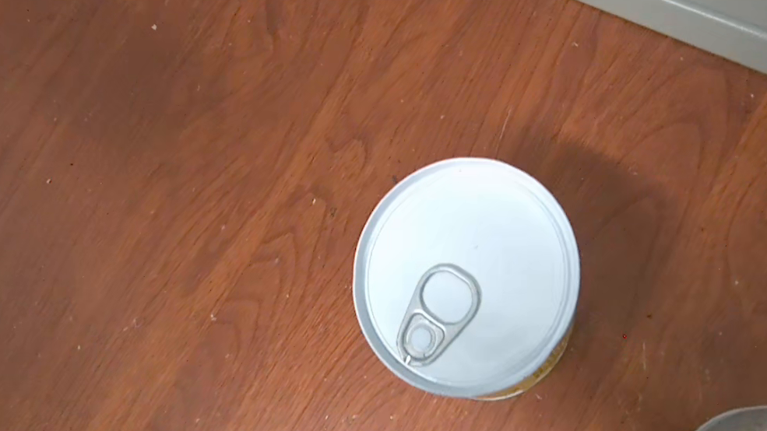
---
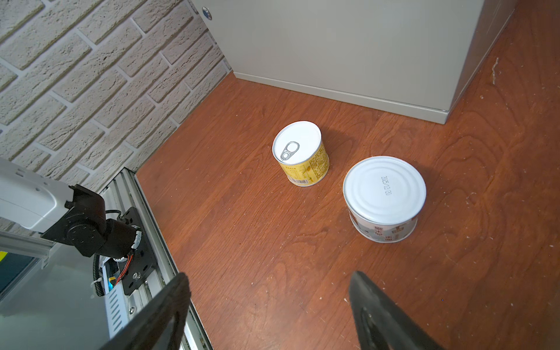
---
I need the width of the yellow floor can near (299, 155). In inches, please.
2.7
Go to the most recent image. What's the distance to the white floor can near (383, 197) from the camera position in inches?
7.9
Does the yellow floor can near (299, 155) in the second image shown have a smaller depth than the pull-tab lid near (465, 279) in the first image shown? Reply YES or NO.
NO
